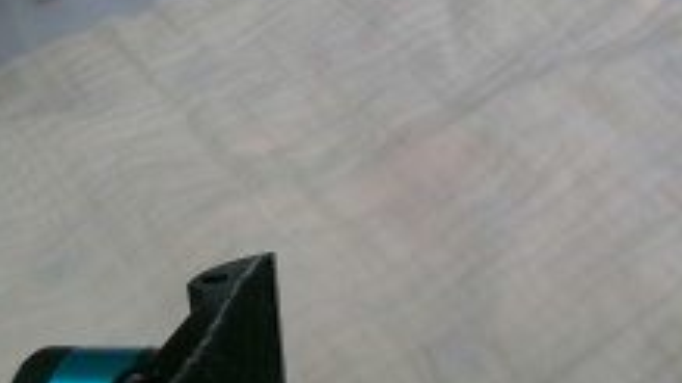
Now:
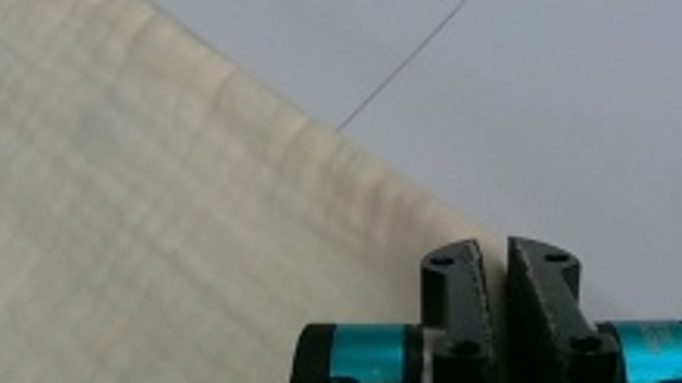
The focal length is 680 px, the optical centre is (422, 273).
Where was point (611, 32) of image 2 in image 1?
out of view
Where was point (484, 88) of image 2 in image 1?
out of view
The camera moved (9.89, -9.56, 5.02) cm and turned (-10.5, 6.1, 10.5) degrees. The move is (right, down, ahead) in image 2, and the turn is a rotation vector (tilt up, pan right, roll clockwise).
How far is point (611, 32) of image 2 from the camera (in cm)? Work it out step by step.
Match in image 1: out of view, so can't triangulate
Depth ≈ 16.0 cm
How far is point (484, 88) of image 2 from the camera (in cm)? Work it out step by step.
Match in image 1: out of view, so can't triangulate
Depth ≈ 15.8 cm
